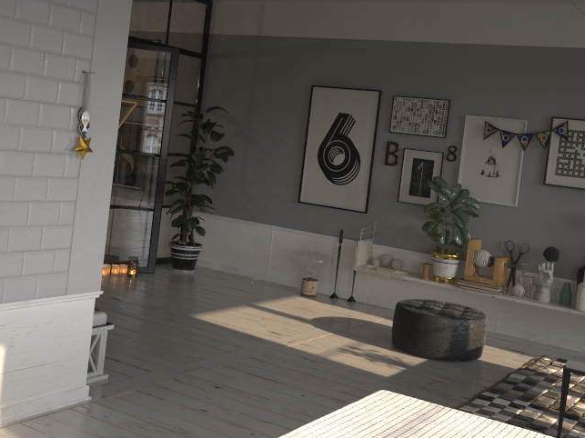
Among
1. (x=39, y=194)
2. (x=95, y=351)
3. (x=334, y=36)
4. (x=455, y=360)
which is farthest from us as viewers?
(x=334, y=36)

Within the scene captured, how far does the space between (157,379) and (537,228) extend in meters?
3.80

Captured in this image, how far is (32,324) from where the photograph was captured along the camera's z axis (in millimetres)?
4081

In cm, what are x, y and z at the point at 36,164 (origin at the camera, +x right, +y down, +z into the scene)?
(-122, -27, 391)

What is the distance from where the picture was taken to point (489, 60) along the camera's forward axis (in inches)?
288

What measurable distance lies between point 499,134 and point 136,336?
3686 millimetres

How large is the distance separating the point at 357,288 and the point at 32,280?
15.0ft

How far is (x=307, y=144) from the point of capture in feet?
27.5

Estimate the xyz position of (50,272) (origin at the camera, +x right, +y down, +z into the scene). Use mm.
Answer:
(-1202, 261, 4092)

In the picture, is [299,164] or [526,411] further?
[299,164]

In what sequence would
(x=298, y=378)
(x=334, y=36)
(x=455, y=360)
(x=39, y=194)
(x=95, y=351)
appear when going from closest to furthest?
(x=39, y=194), (x=95, y=351), (x=298, y=378), (x=455, y=360), (x=334, y=36)

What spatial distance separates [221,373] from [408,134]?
3.51 metres

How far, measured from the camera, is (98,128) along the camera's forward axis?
4.20m

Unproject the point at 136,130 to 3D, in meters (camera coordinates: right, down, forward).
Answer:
(-1.57, -0.89, 8.11)

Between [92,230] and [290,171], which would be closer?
[92,230]

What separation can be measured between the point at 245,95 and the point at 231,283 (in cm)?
207

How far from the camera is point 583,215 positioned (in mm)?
6895

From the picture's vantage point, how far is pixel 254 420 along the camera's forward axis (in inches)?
174

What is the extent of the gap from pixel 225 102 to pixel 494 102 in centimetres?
312

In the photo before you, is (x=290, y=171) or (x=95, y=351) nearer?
(x=95, y=351)

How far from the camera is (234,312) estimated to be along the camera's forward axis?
700cm

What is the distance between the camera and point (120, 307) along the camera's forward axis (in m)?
6.70

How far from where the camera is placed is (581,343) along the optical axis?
22.7ft
